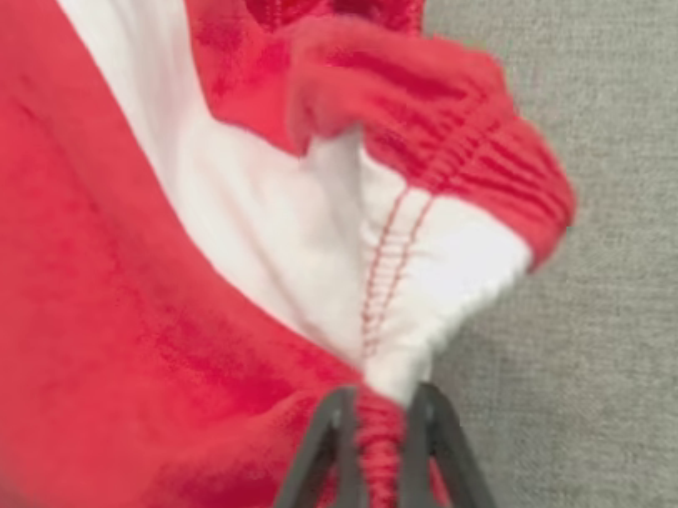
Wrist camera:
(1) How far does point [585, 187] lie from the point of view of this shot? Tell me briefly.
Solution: In camera coordinates, point [585, 187] has a depth of 18.2 cm.
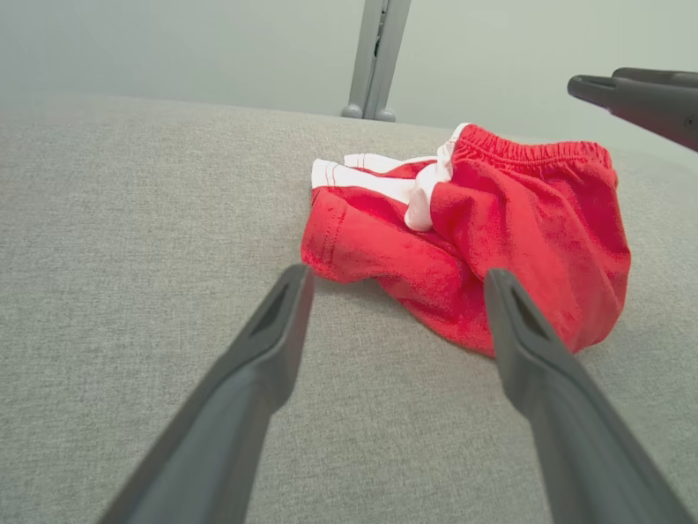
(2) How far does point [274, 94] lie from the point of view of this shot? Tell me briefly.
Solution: In camera coordinates, point [274, 94] has a depth of 78.6 cm.
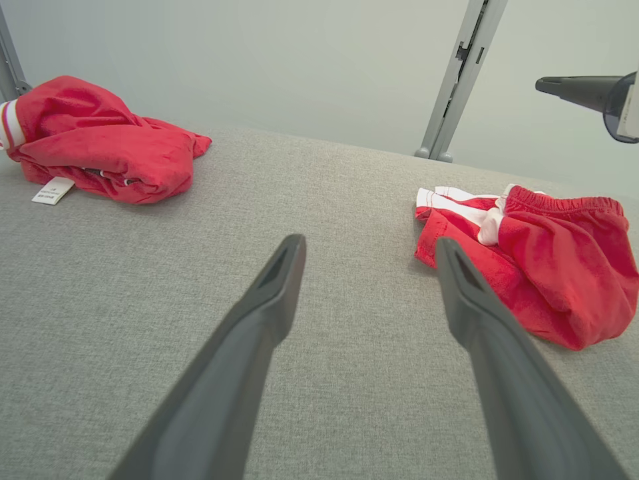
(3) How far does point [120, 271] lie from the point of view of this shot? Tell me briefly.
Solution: In camera coordinates, point [120, 271] has a depth of 26.5 cm.
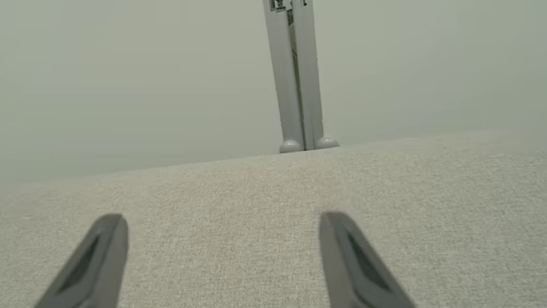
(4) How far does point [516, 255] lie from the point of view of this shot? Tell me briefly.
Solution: In camera coordinates, point [516, 255] has a depth of 33.0 cm.
